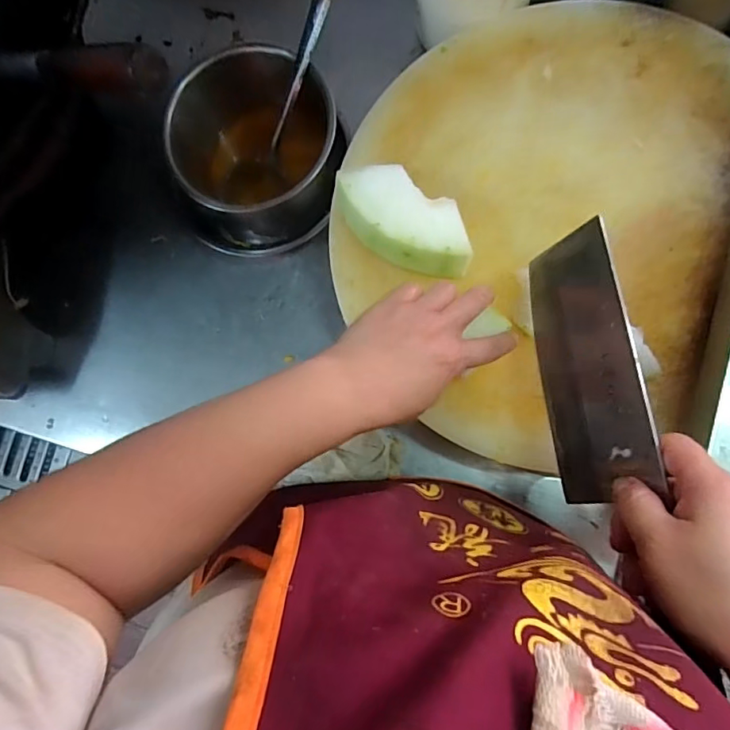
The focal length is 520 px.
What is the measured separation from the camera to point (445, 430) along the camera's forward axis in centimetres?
41.9

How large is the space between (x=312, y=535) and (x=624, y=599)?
5.65 inches

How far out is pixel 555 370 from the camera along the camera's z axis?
36.4cm

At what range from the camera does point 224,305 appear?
1.783 feet

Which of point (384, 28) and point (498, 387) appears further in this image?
point (384, 28)

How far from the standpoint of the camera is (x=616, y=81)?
1.408 ft

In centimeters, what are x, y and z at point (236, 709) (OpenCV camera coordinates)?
(-3.9, 10.5, 15.8)

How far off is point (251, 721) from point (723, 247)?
44.3 centimetres

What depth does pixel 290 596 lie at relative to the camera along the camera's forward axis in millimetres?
201

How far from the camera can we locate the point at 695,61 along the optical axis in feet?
1.373

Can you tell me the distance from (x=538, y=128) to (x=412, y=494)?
1.059 ft

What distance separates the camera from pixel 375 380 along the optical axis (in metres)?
0.325

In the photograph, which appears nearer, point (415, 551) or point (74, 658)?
point (74, 658)

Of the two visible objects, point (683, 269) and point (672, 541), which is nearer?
point (672, 541)

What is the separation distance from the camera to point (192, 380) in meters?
0.548

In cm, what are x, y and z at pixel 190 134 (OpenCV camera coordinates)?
(-17.1, -22.6, 50.9)

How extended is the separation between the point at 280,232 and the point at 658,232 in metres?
0.352

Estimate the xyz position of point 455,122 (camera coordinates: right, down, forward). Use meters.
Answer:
(0.077, -0.206, 0.442)

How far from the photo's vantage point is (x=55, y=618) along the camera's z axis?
0.670 ft

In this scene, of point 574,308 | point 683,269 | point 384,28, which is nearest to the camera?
point 574,308

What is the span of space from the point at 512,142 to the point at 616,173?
0.289 feet

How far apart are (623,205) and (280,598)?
395 millimetres

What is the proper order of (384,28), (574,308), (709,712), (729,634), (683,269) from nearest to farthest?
(709,712), (729,634), (574,308), (683,269), (384,28)
